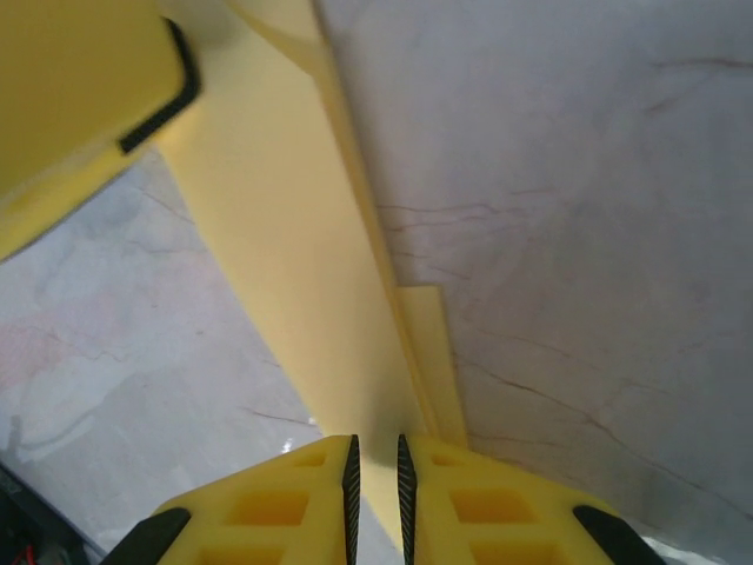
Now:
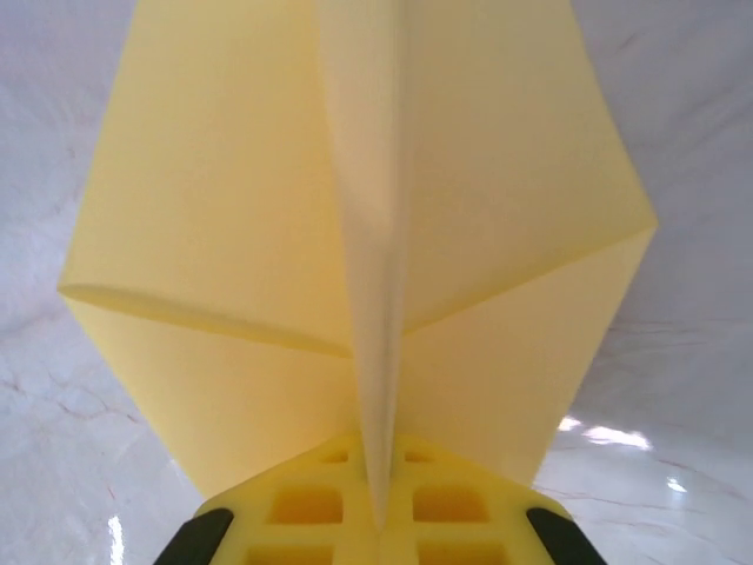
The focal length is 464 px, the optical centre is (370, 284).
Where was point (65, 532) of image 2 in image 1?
[112, 455]
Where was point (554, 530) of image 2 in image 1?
on the gripper
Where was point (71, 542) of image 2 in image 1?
[117, 463]
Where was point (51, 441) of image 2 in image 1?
[83, 380]
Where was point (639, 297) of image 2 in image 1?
[437, 177]
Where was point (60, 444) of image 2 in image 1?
[88, 382]
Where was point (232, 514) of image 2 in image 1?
on the gripper
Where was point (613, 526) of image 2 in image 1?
hidden
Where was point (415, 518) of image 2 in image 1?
on the gripper
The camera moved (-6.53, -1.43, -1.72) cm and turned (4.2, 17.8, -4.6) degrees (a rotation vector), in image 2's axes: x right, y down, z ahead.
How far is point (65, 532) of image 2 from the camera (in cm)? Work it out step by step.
Same point in image 1: (112, 455)
Lens distortion: small
With the camera's turn undone = (112, 455) rotated by (-4.2, -17.8, 4.6) degrees = (-162, 516)
Shift in x = -162 - 65 = -227 px
Pixels from centre = -162 - 370 = -532 px
Depth = (focal length * move right - pixels from centre * move ahead) / shift = (464 * (-6.53) - (-532) * (-1.72)) / (-227) = (-3029.92 - 915.04) / (-227) = -3944.96 / (-227) = 17.4 cm
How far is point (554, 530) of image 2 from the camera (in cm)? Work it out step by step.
Same point in image 1: it moves with the camera, so can't triangulate
Depth: about 5.7 cm
